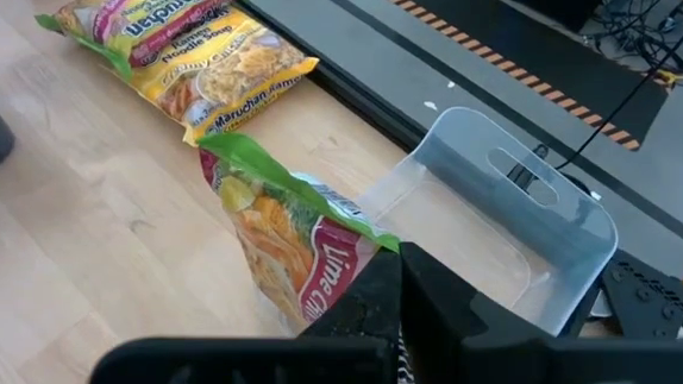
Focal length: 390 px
[INFO] camera depth of the spot at pixel (493,89): 1642 millimeters.
[INFO] viewer distance to the spot at pixel (503,112): 1580 millimeters.
[INFO] the spot at pixel (493,89)–the spot at pixel (99,283) distance: 1684 millimeters.
[INFO] the spot at pixel (107,85) camera range: 344 millimeters.
[INFO] the spot at pixel (195,29) z distance from camera: 346 millimeters.
